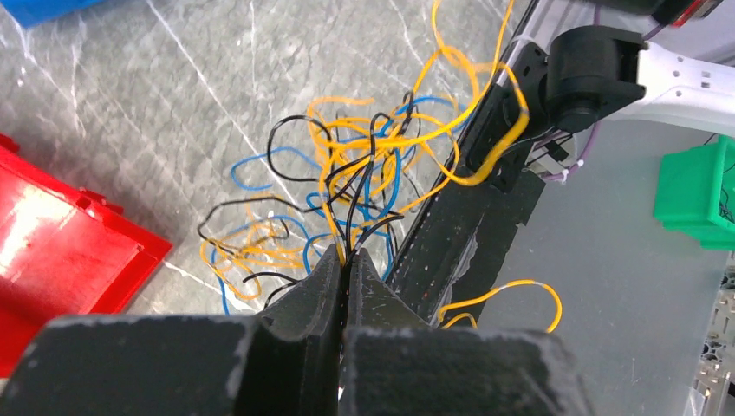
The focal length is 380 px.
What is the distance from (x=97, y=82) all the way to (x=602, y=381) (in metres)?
0.66

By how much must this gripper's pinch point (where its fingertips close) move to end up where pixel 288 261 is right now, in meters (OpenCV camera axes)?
(-0.070, 0.032, 0.216)

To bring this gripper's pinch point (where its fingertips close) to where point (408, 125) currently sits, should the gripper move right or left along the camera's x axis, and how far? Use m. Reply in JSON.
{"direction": "right", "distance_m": 0.053}

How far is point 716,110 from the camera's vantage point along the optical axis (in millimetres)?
347

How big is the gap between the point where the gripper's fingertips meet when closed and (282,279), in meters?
0.23

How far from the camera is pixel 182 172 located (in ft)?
1.11

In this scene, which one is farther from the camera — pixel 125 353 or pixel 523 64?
pixel 523 64

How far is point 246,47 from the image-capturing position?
368mm

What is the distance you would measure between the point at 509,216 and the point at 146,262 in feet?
1.26

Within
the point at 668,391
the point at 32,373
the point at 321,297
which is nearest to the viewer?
the point at 32,373

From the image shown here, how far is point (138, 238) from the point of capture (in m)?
0.28

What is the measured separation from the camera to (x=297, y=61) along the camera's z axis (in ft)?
1.26

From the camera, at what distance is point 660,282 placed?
21.24 inches

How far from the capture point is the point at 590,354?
48.3cm

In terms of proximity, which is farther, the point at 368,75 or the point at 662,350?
the point at 662,350

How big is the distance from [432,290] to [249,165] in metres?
0.23

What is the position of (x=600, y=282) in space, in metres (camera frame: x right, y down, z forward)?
(0.314, 0.098, 0.498)

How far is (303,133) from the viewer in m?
0.38

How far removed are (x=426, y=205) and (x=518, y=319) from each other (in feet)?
0.59

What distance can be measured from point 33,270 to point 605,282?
2.053ft

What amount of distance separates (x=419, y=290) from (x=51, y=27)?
0.42m

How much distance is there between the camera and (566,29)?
0.52 m

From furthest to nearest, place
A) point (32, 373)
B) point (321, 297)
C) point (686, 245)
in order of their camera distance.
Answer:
1. point (686, 245)
2. point (321, 297)
3. point (32, 373)

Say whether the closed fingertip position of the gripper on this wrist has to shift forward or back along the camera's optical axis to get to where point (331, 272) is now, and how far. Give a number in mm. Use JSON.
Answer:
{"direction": "back", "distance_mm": 39}

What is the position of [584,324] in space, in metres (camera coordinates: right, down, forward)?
(0.284, 0.149, 0.483)

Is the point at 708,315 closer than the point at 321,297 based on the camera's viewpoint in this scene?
No

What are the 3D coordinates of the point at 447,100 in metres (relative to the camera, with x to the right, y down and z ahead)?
(0.096, -0.131, 0.443)
